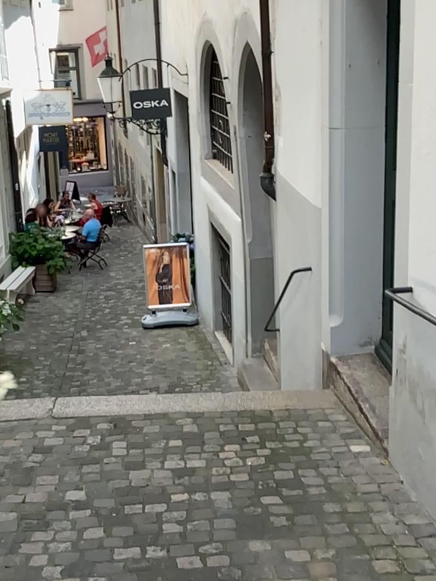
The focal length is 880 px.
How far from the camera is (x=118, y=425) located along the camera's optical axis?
469 centimetres

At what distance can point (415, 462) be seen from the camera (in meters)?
3.67

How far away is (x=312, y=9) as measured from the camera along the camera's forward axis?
4951 millimetres

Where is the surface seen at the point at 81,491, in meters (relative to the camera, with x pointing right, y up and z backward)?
(-0.59, -0.87, -3.81)

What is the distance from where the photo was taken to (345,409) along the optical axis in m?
4.86

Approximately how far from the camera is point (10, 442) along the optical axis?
4.50 meters

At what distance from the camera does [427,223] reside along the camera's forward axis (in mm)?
3262

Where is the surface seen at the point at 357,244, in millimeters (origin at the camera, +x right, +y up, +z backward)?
(782, 262, -4985)

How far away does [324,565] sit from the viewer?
3.09m

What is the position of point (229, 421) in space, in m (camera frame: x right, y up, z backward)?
(0.06, -0.70, -4.71)

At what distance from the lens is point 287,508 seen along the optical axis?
3.58 meters

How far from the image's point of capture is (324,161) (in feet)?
16.3
